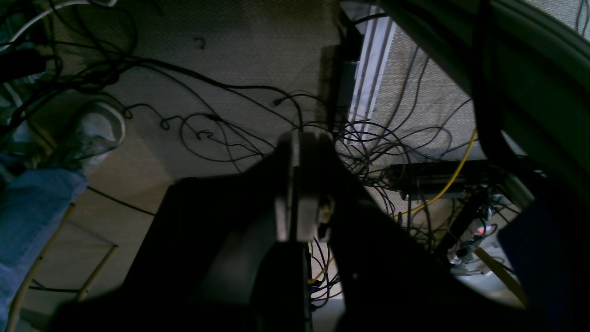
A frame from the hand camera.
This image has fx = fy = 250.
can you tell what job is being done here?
not clear from this frame
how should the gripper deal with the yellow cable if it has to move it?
grip gently, don't yank it
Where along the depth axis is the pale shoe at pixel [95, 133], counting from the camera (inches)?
26 inches from the camera.
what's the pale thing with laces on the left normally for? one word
walking
